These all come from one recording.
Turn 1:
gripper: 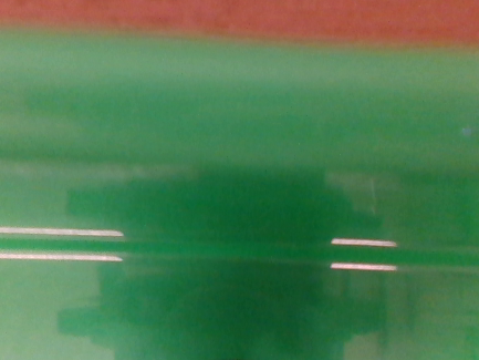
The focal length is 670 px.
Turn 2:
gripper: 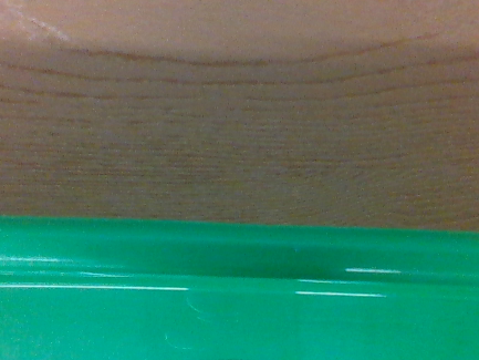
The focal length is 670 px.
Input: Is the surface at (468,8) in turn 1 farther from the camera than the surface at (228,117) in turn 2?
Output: no
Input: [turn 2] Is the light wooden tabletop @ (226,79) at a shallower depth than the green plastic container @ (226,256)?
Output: no
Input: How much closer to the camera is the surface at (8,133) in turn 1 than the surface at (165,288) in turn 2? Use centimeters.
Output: 10.4 cm
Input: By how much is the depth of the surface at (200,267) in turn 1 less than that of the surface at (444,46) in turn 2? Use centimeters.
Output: 11.2 cm
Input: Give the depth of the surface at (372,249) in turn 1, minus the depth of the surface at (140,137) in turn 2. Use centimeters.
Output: -10.5 cm
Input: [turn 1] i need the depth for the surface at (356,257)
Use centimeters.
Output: ~18.9 cm
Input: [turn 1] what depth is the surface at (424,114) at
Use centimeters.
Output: ~19.1 cm
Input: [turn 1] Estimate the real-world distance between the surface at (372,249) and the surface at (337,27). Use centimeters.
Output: ~6.3 cm
